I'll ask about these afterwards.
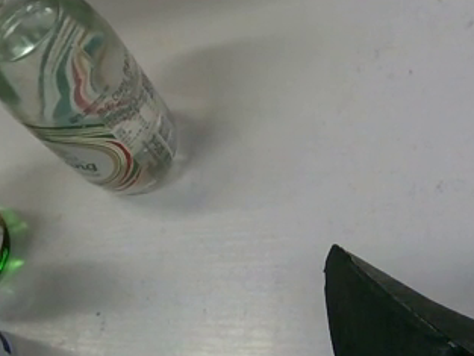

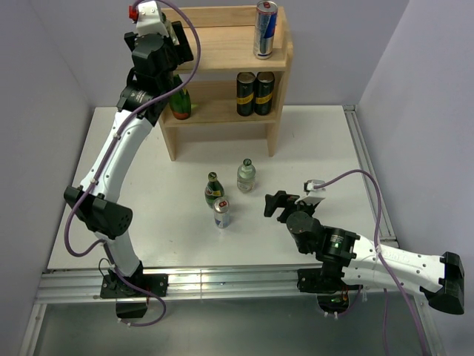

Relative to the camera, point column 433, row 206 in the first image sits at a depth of thirty-one centimetres.
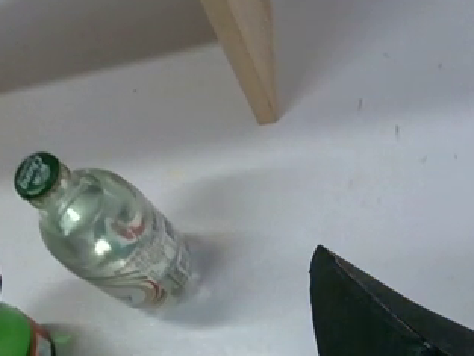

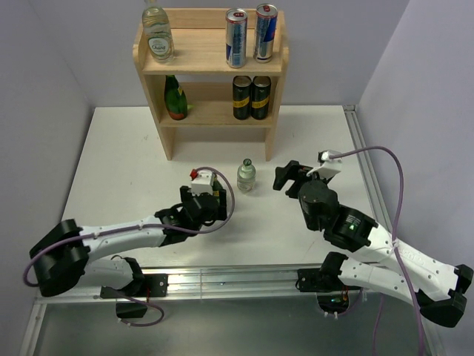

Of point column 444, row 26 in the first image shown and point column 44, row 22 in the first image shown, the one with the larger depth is point column 444, row 26 in the first image shown.
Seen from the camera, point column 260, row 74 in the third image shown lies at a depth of forty-three centimetres.
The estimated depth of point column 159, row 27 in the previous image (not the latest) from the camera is fifty-five centimetres.
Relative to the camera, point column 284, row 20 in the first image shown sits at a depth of thirty-eight centimetres.
